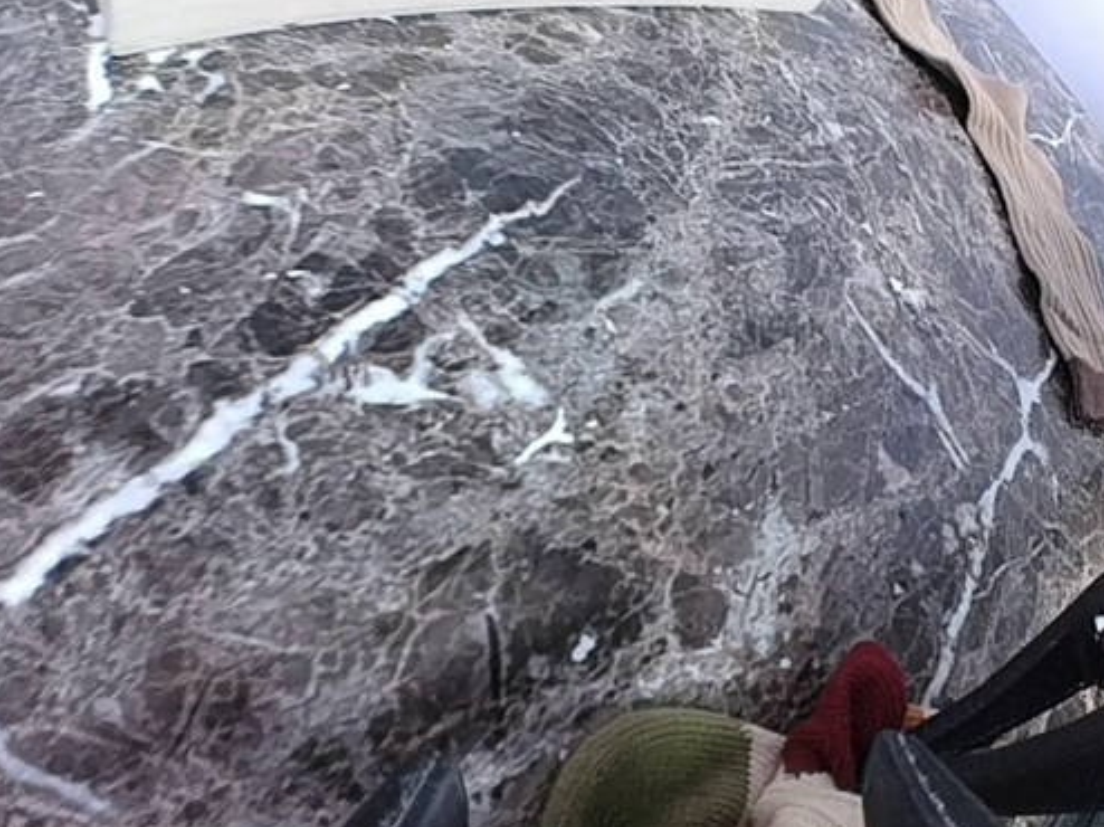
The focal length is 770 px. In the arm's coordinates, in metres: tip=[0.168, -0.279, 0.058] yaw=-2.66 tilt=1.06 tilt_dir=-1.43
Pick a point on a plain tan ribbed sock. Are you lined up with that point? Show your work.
Plain tan ribbed sock: at (1058, 253)
Where the gripper would land if lowered straight down: (530, 788)
Error right in the picture ~ 0.266 m
Error up in the picture ~ 0.237 m
Picture right, in the arm's axes = (cos(yaw), sin(yaw)) = (cos(-2.66), sin(-2.66)) = (-0.886, -0.463)
Picture up, in the arm's axes = (-sin(yaw), cos(yaw)) = (0.463, -0.886)
Move = error right * picture right + error up * picture up = 0.266 * (-0.886, -0.463) + 0.237 * (0.463, -0.886) = (-0.126, -0.333) m
Goal = tip + move = (0.168, -0.279) + (-0.126, -0.333) = (0.042, -0.612) m
Length of the move = sqrt((-0.126)**2 + (-0.333)**2) = 0.356 m
Lined up (within 0.02 m)? 0.356 >= 0.02, so no
